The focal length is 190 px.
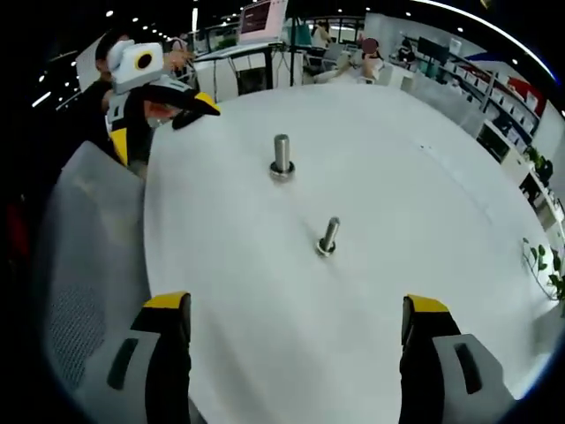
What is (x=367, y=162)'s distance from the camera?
0.988ft

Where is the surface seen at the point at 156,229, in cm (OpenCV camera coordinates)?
(-19.2, 1.9, 22.2)

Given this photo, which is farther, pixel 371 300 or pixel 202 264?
pixel 202 264

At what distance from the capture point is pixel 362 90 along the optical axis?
599 mm

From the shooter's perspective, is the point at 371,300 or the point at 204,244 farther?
the point at 204,244

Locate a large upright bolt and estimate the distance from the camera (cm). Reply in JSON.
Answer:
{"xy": [281, 155], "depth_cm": 24.3}

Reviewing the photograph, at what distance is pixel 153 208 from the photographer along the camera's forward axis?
0.244 m

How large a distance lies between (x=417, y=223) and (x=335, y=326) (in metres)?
0.182

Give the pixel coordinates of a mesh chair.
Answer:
(80,266)

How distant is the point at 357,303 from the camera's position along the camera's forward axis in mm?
169

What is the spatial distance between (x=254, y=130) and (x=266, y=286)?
12.46 inches

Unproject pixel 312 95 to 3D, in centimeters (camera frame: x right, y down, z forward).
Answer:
(7.5, -38.3, 50.6)

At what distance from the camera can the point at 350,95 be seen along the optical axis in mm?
533

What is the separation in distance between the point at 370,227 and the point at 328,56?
300.5 centimetres

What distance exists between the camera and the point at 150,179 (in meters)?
0.286

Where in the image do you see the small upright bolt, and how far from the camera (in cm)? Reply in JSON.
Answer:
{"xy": [328, 236], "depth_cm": 17.8}

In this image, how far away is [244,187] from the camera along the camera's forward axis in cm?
26.3

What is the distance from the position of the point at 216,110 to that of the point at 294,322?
0.920 ft

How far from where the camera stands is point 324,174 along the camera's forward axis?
0.278m

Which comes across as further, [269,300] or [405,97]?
[405,97]
